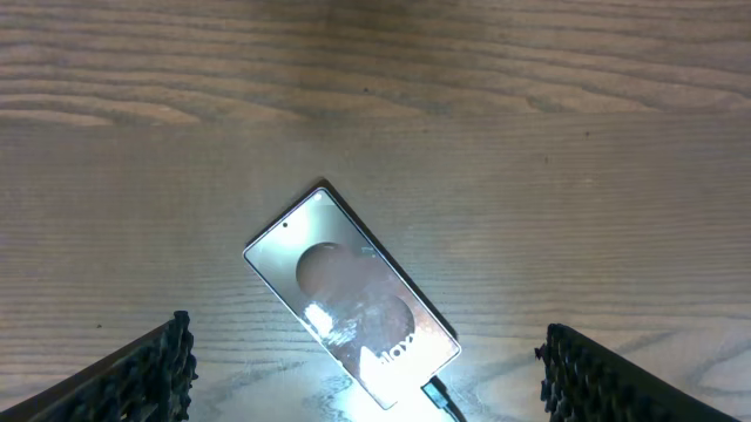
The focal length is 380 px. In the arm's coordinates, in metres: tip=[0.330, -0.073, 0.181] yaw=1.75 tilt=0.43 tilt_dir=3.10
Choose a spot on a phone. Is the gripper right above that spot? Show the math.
Phone: pixel (319, 261)
Going straight down, the gripper lands at: (353, 248)
Gap right in the image: about -0.024 m
Gap up in the image: about -0.009 m
Image right, in the arm's axes = (cos(yaw), sin(yaw)) = (cos(1.75), sin(1.75)) = (-0.178, 0.984)
Image up, in the arm's axes = (-sin(yaw), cos(yaw)) = (-0.984, -0.178)
Move = gap right * image right + gap up * image up = -0.024 * (-0.178, 0.984) + (-0.009) * (-0.984, -0.178) = (0.013, -0.022) m
Goal = tip + move = (0.330, -0.073) + (0.013, -0.022) = (0.343, -0.095) m
Distance to move = sqrt(0.013^2 + (-0.022)^2) = 0.026 m
Lined up (within 0.02 m)? 0.026 >= 0.02, so no
